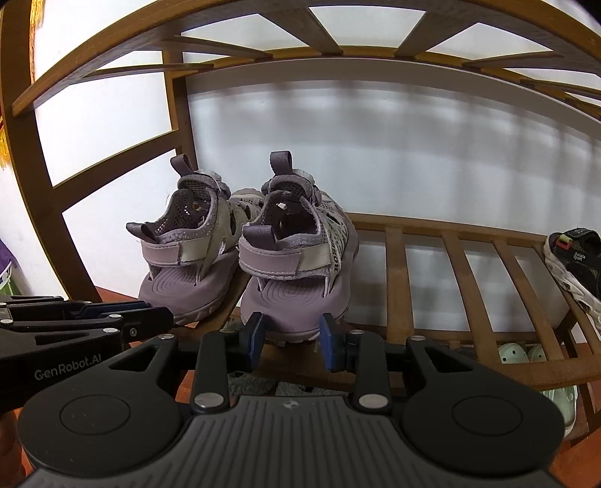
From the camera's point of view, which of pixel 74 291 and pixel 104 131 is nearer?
pixel 74 291

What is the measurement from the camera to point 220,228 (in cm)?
21.6

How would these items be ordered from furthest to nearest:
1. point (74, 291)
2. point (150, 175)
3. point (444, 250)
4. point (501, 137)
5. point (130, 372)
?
point (150, 175) → point (444, 250) → point (501, 137) → point (74, 291) → point (130, 372)

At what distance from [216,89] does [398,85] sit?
21.5 cm

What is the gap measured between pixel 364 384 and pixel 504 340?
0.475 metres

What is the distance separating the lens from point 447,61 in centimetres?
19.5

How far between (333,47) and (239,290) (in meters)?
0.224

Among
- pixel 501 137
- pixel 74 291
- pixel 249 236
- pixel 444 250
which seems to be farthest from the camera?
pixel 444 250

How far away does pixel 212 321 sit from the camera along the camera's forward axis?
7.95 inches

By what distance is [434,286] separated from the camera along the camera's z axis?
37.4 cm

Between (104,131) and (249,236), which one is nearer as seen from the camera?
(249,236)

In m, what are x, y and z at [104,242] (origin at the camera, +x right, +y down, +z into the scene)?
(-0.424, -0.020, 0.530)

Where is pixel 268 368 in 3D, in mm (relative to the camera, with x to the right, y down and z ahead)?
(-15, 74, 167)

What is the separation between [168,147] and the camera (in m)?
0.298

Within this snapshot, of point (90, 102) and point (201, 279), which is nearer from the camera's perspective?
point (201, 279)

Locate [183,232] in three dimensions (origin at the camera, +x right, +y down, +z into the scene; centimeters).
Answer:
(-7.4, -1.3, 18.1)

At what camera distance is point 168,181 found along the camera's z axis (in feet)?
1.291

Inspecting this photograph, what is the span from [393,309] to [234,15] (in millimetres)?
213

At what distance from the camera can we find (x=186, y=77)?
0.293 m

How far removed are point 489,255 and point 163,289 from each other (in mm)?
397

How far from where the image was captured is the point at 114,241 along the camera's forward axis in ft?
1.695

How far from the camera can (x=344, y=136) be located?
296 millimetres

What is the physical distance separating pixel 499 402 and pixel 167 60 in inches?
15.93
